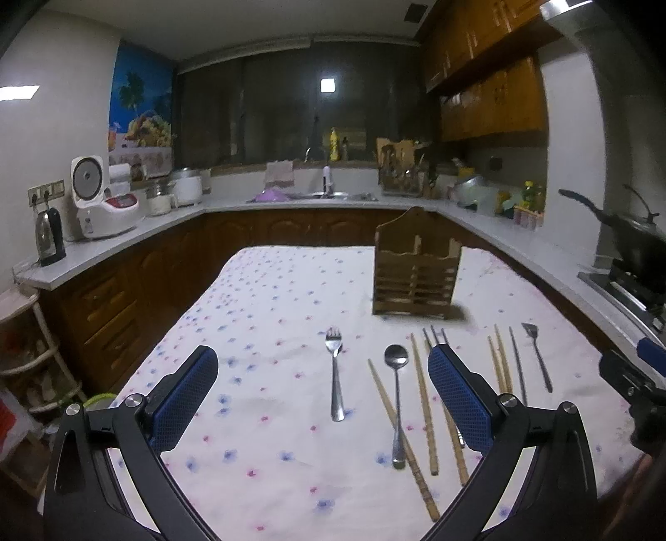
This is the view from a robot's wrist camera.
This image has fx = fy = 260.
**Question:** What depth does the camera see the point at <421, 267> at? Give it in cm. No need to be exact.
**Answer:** That's 39 cm.

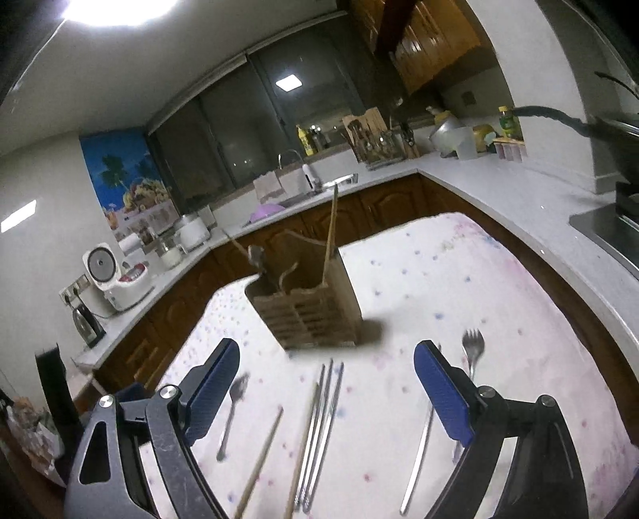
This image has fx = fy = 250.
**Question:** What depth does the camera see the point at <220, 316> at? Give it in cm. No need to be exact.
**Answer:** That's 64 cm.

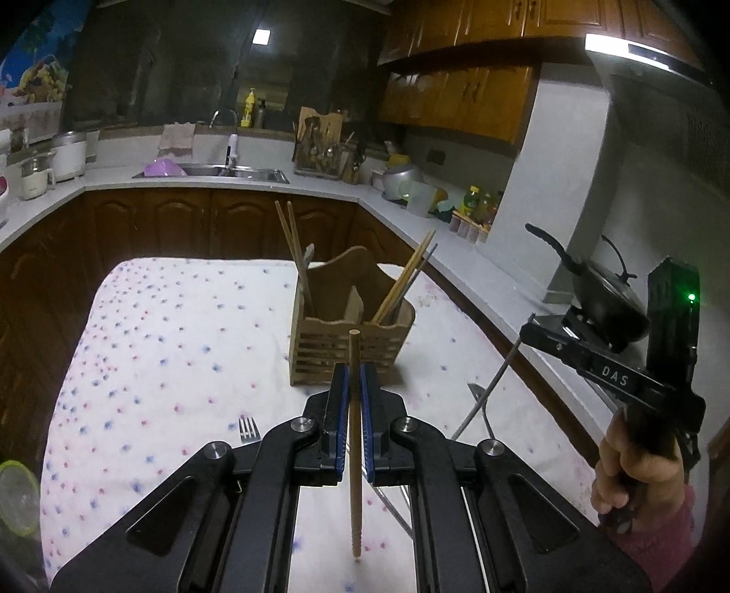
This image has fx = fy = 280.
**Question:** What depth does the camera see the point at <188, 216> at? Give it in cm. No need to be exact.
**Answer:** That's 111 cm.

